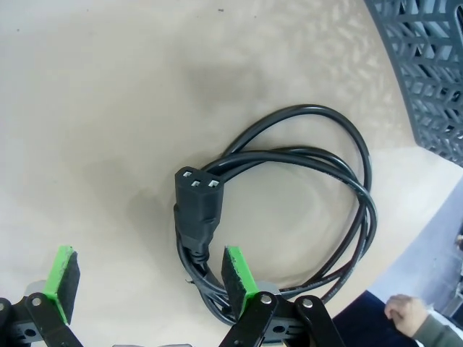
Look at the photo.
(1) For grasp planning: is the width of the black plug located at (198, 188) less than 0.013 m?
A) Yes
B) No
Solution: B
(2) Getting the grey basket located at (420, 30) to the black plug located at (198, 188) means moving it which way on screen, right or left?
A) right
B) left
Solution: B
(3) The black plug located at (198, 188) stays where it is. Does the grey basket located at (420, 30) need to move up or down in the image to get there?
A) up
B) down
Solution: B
